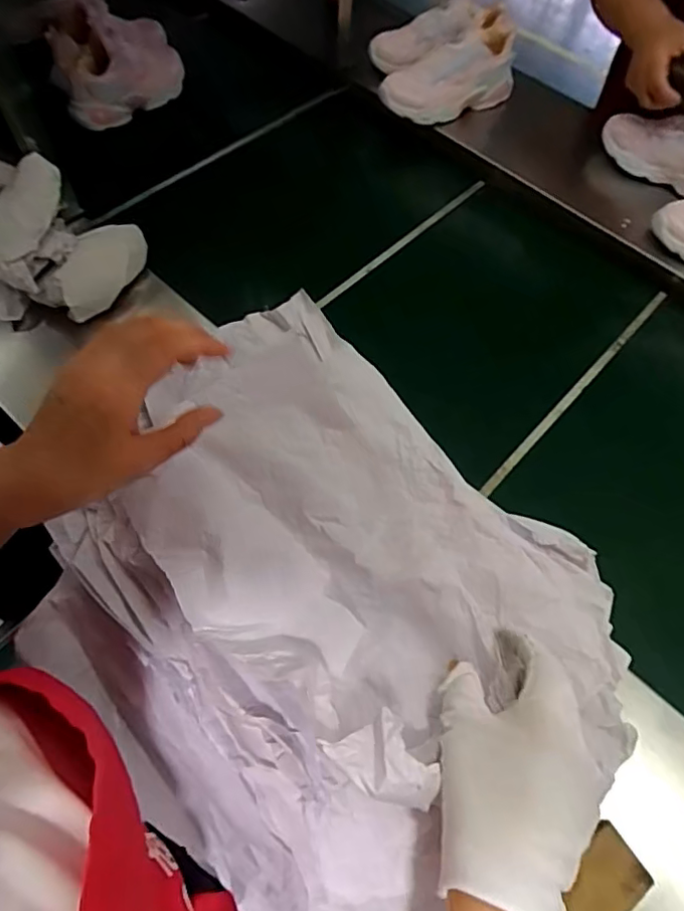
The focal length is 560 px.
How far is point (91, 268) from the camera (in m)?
0.646
